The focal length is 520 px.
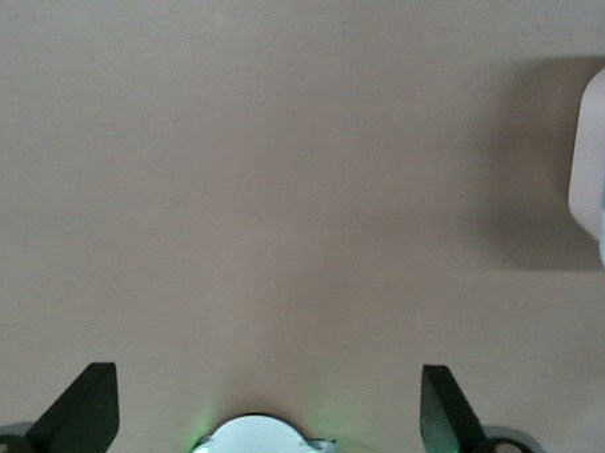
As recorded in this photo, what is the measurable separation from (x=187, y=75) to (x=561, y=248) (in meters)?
0.49

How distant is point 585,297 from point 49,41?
0.71 m

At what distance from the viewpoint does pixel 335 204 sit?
2.045 ft

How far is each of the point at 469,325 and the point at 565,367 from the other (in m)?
0.14

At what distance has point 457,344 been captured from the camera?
67.9cm

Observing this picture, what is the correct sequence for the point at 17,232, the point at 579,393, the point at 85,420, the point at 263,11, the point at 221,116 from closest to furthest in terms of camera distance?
the point at 85,420
the point at 263,11
the point at 221,116
the point at 17,232
the point at 579,393

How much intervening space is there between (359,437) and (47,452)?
67.5 centimetres

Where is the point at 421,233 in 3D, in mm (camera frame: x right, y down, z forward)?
(145, 8, 631)

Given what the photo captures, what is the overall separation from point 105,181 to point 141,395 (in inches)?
11.96

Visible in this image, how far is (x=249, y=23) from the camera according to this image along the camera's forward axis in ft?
1.83

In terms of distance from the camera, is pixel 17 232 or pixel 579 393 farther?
pixel 579 393

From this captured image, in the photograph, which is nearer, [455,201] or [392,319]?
[455,201]

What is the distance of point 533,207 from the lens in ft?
2.02

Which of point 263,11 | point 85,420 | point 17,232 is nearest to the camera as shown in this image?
point 85,420

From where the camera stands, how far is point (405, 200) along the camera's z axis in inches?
24.34

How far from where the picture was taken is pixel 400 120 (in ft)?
1.93

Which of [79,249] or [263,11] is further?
[79,249]

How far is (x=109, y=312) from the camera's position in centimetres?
68.3

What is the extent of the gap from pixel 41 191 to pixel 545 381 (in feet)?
2.27

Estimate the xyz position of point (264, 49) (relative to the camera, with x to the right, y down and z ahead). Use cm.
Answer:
(-4.2, -19.8, 56.8)

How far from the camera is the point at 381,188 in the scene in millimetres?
615

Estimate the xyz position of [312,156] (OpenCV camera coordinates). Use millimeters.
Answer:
(12, -83, 605)

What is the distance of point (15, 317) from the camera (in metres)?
0.69
